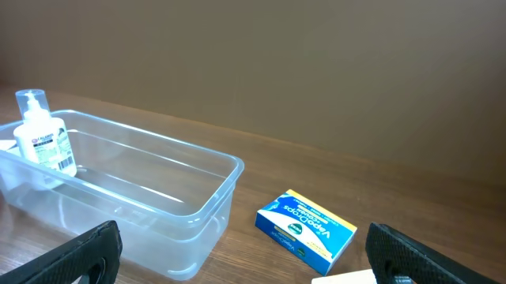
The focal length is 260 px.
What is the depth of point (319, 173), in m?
0.512
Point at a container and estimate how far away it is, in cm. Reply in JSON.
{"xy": [153, 182], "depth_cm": 39.6}
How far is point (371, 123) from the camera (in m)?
0.566
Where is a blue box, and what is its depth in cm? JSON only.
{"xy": [303, 226], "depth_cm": 33.5}
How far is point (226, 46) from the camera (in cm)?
57.6
